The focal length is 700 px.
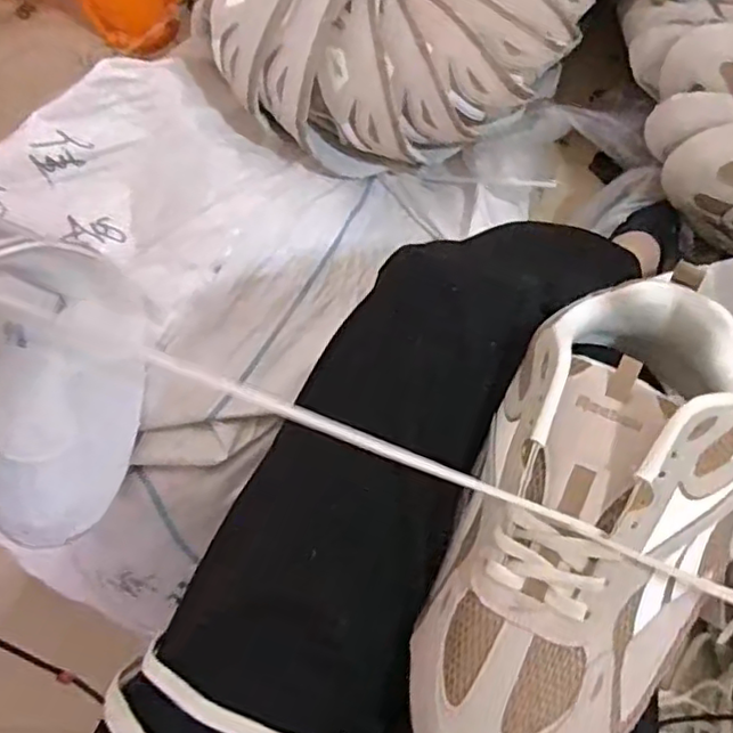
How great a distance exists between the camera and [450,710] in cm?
31.5

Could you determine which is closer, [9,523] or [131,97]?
[9,523]

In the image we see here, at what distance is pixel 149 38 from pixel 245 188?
12.07 inches

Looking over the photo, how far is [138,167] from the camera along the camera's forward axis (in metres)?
0.730

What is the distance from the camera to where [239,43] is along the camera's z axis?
24.69 inches

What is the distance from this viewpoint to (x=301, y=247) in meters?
0.701

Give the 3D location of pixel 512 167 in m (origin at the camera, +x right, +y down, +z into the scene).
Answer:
(0.161, -0.214, 0.717)

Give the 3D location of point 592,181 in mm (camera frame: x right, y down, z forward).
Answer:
(265, -215, 761)

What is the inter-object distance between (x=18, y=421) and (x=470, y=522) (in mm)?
409

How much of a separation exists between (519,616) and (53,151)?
619 mm

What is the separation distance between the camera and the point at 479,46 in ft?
2.030

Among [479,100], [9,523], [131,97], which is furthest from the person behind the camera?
[131,97]

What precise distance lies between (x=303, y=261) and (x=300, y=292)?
0.104 feet

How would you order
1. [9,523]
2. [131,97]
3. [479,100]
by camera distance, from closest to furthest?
1. [9,523]
2. [479,100]
3. [131,97]

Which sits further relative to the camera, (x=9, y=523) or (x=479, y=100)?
(x=479, y=100)

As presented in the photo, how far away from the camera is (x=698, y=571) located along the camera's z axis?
0.328 meters

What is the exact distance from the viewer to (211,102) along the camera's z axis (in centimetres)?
72.0

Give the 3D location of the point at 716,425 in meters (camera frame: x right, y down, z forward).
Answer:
(0.166, 0.028, 0.304)

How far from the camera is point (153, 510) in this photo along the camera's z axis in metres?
0.634

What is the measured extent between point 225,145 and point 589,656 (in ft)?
1.971

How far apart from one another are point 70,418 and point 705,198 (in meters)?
0.602

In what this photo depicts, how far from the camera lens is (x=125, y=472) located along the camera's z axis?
623 millimetres
